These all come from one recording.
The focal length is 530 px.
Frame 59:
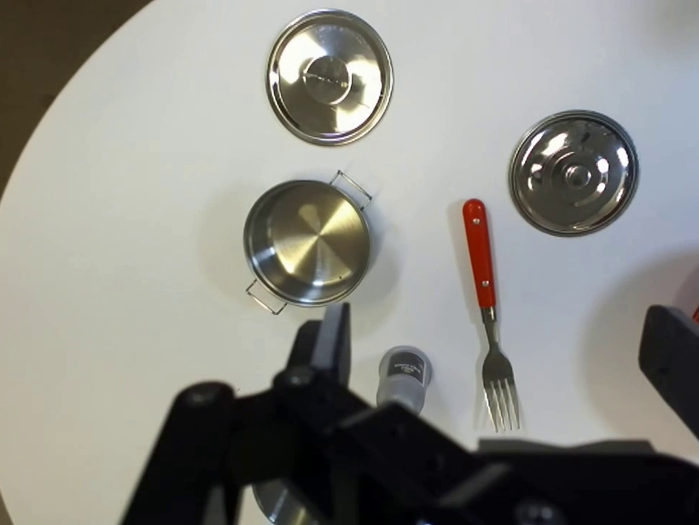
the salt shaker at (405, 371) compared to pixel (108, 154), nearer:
the salt shaker at (405, 371)
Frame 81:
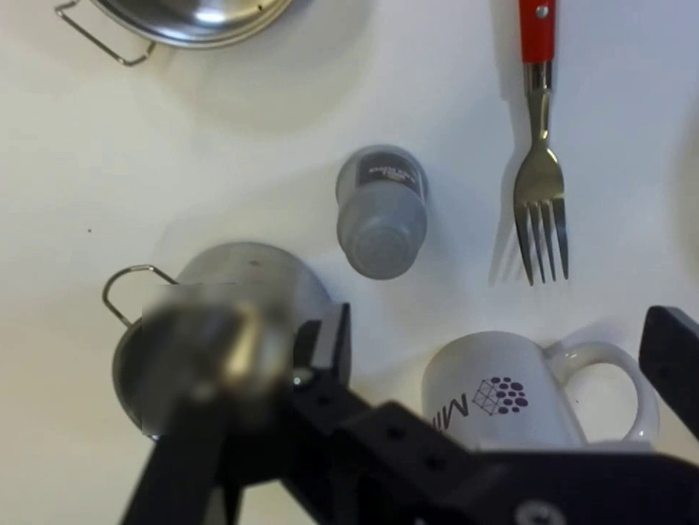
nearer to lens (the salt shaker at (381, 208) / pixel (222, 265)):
the salt shaker at (381, 208)
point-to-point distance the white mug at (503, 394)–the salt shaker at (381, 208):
0.099m
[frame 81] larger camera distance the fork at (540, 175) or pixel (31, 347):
pixel (31, 347)
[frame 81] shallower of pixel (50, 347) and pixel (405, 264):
pixel (405, 264)
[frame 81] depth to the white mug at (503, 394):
0.227m
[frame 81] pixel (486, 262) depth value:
0.268m
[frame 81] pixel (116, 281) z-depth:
0.292m
